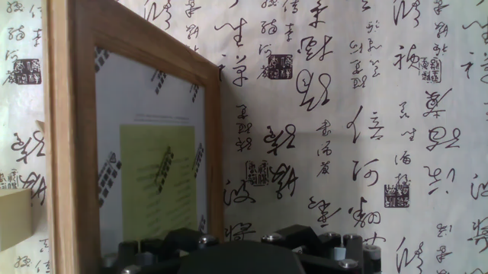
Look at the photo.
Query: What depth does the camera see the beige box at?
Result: 39.9 centimeters.
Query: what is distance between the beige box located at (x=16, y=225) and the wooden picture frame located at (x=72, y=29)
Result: 33.4 centimeters.
